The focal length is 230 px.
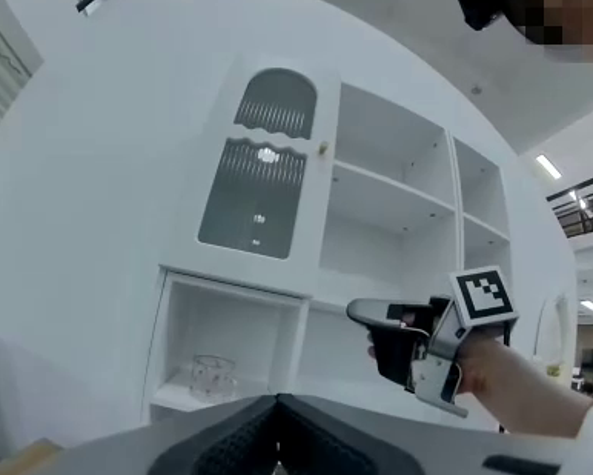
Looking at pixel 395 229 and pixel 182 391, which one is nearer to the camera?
pixel 182 391

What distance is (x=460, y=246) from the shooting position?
580 millimetres

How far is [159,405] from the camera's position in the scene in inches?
12.40

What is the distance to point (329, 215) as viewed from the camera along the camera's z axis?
764 millimetres

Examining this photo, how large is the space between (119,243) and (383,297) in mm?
865

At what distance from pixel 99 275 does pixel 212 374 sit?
1.665ft

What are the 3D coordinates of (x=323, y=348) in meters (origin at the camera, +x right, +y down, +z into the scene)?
(0.086, 0.326, 0.640)

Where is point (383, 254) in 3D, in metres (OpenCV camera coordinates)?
(0.296, 0.053, 0.776)

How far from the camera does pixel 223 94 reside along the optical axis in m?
0.52

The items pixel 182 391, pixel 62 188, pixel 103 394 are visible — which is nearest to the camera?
pixel 182 391

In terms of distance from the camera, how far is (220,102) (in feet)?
1.68

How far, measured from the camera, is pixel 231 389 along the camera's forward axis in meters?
0.38

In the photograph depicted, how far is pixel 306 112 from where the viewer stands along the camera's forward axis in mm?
557

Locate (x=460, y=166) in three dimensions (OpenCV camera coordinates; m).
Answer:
(0.621, -0.282, 0.802)

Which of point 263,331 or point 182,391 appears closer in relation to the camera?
point 182,391

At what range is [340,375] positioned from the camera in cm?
62.8

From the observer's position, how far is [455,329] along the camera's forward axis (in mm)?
199

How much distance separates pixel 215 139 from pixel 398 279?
2.280ft

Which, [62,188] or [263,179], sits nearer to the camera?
[263,179]

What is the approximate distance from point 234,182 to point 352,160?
1.800 feet

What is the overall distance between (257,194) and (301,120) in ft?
0.76

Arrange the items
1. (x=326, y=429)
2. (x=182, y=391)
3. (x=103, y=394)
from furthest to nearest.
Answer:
1. (x=103, y=394)
2. (x=182, y=391)
3. (x=326, y=429)

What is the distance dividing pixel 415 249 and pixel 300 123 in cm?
52.3
